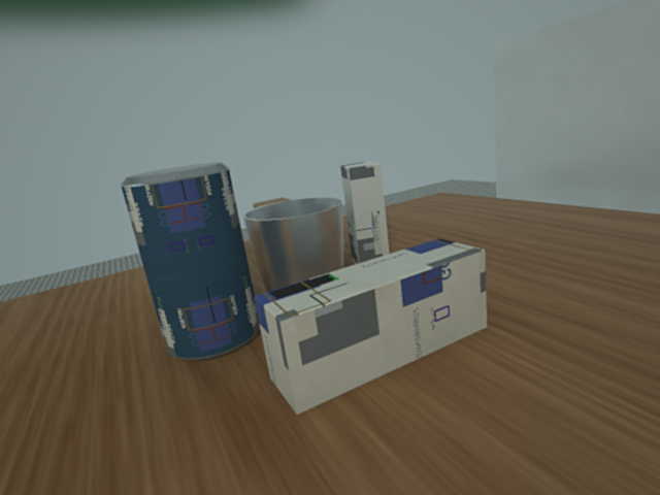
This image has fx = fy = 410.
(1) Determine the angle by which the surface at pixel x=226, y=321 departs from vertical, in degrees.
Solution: 0°
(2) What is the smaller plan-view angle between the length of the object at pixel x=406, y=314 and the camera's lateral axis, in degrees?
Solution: 28°
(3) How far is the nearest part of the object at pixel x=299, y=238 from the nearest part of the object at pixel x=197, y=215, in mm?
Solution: 21 millimeters
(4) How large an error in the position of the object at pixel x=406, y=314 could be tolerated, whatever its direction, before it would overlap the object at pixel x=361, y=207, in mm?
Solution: 101 millimeters
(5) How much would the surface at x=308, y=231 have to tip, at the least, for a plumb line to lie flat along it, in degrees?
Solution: 4°
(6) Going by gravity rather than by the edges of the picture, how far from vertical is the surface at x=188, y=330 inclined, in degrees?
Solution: 0°
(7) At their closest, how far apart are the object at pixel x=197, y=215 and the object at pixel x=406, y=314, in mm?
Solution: 43 millimeters
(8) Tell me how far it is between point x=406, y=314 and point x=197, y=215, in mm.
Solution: 134 millimeters
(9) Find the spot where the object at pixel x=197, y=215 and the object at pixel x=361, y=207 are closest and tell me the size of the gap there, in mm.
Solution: 116 millimeters
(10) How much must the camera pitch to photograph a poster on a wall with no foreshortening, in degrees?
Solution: 16°
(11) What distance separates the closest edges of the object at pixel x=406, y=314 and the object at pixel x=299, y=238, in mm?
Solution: 70 millimeters
